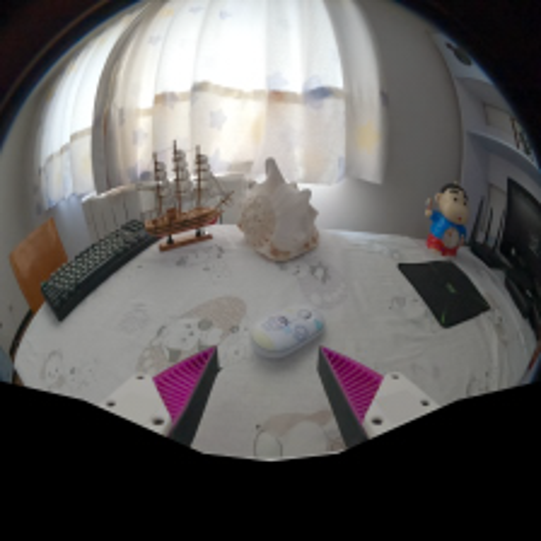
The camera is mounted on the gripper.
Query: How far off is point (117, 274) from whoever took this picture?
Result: 350 mm.
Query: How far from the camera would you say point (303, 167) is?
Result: 605 mm.
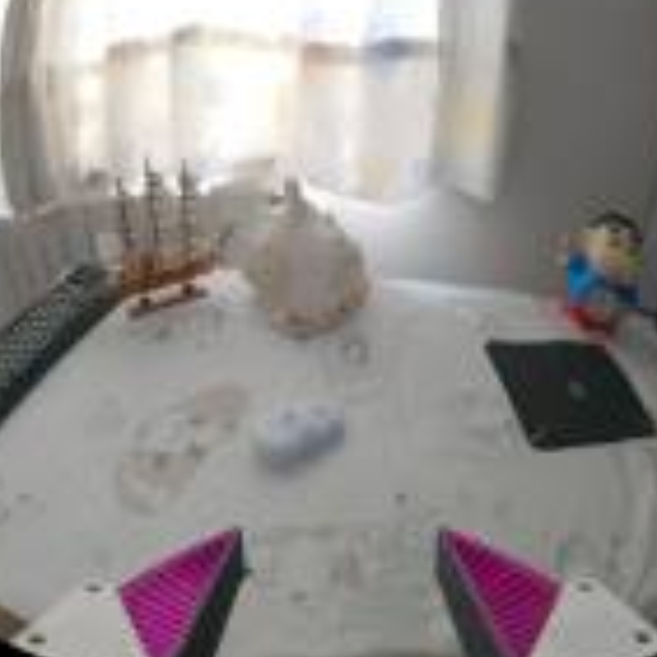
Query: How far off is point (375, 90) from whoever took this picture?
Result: 630 mm.
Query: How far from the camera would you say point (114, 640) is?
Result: 62 mm.
